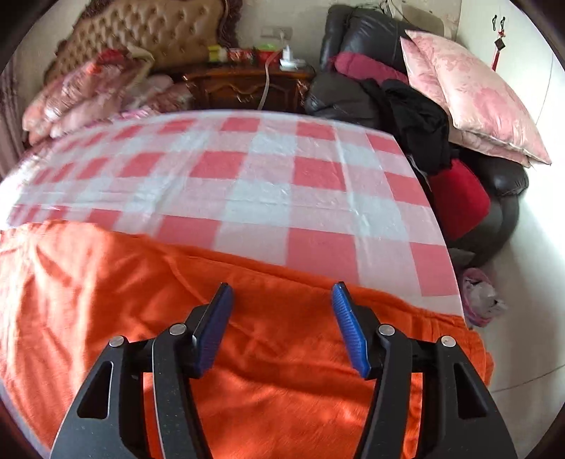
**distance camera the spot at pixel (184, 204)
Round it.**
7 inches

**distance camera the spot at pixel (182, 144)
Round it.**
10 inches

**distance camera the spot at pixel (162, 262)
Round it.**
5 inches

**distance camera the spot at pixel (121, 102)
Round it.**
29 inches

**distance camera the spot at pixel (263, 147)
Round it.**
10 inches

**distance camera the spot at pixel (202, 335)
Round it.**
3 inches

